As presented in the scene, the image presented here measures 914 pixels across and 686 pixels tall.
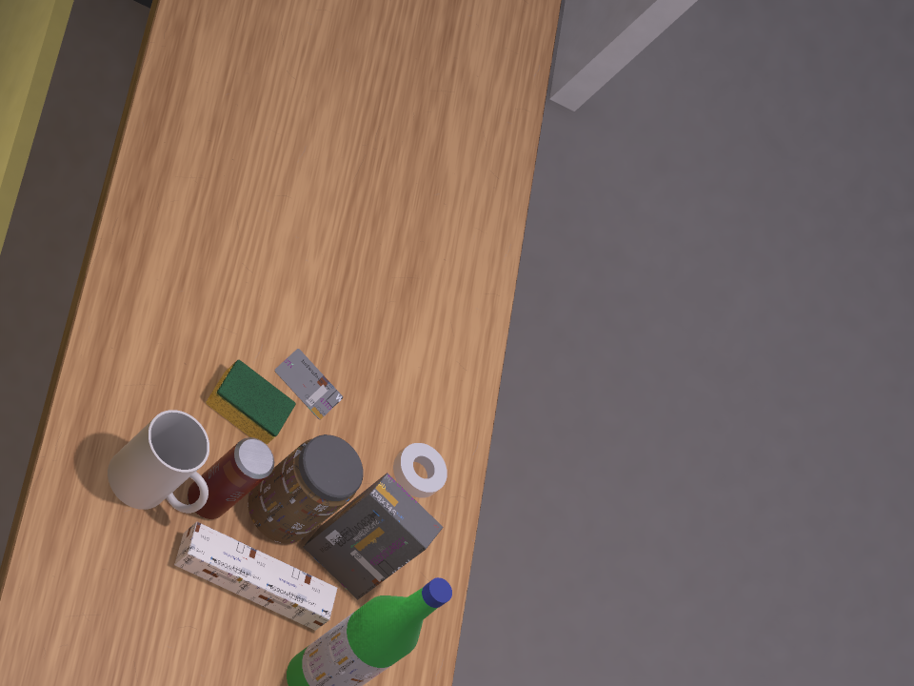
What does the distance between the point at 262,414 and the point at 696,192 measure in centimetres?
191.0

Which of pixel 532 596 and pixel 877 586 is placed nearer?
pixel 532 596

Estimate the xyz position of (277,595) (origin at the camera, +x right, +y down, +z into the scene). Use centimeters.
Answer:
(-21.5, 30.1, 337.2)

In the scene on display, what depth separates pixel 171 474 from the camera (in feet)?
10.794

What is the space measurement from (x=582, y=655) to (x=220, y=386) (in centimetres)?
132.7

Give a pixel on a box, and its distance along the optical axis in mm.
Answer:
(255, 575), 3368 mm

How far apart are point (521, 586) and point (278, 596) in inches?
50.26

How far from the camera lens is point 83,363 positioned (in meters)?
3.418

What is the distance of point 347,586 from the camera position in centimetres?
347.0

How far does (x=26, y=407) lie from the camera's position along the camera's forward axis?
13.988 feet

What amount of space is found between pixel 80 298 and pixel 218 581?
392mm

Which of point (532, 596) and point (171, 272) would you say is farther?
point (532, 596)

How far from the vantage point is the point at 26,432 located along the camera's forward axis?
424.4 centimetres

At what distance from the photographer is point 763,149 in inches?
211.41

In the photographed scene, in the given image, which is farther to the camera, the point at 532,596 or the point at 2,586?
the point at 532,596

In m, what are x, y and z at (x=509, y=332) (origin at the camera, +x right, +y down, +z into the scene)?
(0.091, -0.019, 4.835)

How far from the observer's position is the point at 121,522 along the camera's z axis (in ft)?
10.983

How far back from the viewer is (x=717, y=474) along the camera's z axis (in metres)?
4.941
